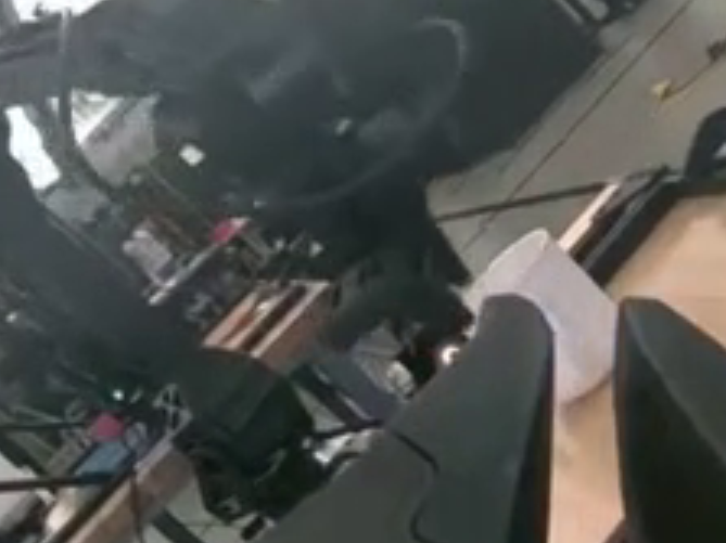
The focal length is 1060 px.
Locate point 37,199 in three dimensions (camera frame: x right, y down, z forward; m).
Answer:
(-0.223, -0.051, 0.759)

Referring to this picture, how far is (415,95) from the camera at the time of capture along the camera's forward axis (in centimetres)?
57.7

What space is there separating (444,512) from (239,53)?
20.62 inches

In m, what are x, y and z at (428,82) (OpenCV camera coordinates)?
(0.037, -0.105, 0.578)

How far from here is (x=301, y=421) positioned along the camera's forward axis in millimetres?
780

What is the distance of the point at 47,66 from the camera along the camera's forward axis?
650mm

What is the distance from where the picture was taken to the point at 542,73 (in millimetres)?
4666

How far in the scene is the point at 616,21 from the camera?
180.25 inches

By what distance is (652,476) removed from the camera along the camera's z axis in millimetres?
93

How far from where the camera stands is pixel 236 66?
22.34 inches

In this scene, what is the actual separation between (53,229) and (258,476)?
0.732 feet

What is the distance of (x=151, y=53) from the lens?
22.51 inches

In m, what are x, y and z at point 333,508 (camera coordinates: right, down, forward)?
(-0.002, 0.015, 0.067)

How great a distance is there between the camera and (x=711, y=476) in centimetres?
7.6
